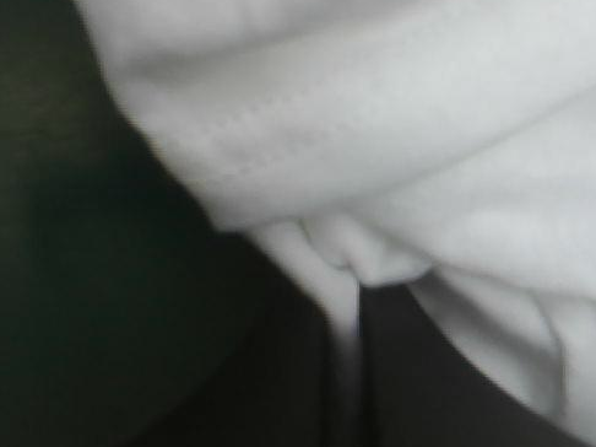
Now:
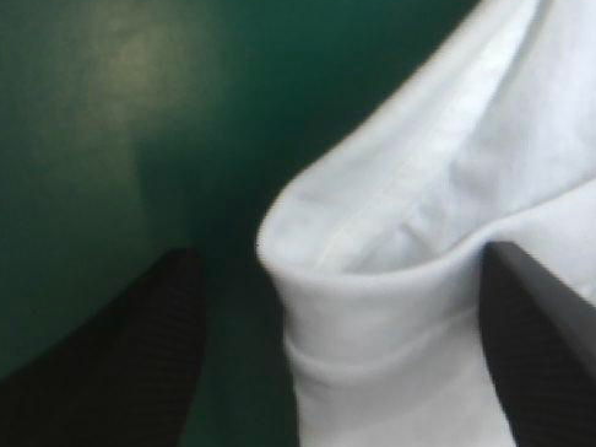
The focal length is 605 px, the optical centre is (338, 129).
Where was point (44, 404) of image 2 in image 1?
on the gripper
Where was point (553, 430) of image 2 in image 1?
on the gripper
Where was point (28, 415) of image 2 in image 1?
on the gripper
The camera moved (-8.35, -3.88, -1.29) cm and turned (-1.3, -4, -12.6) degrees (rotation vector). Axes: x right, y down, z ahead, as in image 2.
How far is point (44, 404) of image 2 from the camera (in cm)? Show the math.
Same point in image 1: it moves with the camera, so can't triangulate
Depth by eye ≈ 6.8 cm
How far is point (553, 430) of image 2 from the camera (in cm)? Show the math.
Same point in image 1: it moves with the camera, so can't triangulate
Depth by eye ≈ 8.7 cm
